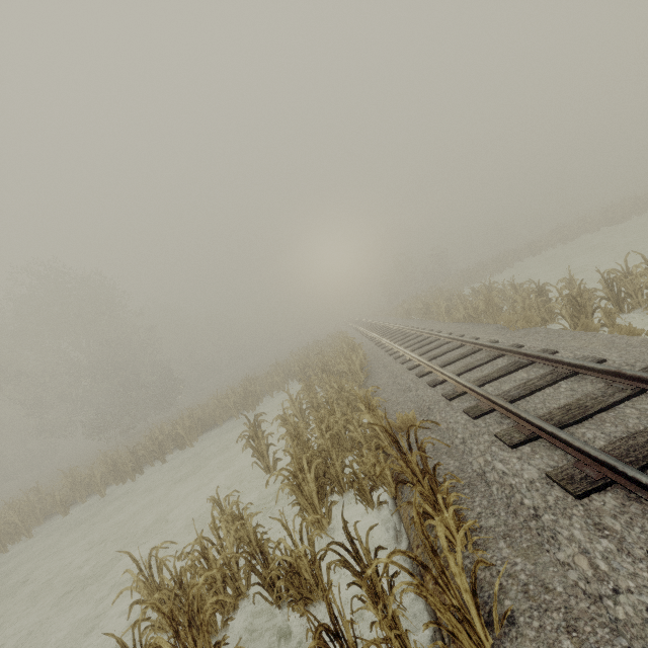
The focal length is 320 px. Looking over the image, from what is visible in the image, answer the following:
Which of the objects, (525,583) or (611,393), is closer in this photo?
(525,583)

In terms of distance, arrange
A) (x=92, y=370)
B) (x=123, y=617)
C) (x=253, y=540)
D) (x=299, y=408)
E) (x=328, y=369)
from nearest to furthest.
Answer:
(x=253, y=540) < (x=123, y=617) < (x=299, y=408) < (x=328, y=369) < (x=92, y=370)

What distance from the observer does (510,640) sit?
2588 millimetres

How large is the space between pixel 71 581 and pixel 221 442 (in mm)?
7834

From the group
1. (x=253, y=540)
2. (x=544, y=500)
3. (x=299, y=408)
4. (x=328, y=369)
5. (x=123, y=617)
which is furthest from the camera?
(x=328, y=369)

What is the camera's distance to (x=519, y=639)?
101 inches

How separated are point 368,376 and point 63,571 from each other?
1179 cm

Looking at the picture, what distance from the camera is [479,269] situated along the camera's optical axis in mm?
30516

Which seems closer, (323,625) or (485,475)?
(323,625)

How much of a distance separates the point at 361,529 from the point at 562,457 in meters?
3.69

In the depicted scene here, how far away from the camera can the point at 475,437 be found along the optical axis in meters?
5.24

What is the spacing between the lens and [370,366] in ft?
49.0

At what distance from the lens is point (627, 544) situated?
8.85 ft

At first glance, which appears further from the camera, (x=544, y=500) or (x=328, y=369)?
(x=328, y=369)

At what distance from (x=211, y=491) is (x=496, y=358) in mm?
9874

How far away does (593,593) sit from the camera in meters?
2.58

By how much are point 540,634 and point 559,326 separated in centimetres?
1186

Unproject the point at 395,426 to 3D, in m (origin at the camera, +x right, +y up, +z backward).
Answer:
(1.54, -2.21, -6.97)

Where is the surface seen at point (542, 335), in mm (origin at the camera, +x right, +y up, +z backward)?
(5861, -313, -8703)

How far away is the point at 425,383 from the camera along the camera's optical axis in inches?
345

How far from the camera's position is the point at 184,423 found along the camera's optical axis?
18.2 metres

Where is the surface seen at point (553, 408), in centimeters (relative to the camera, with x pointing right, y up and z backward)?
(355, -131, -502)
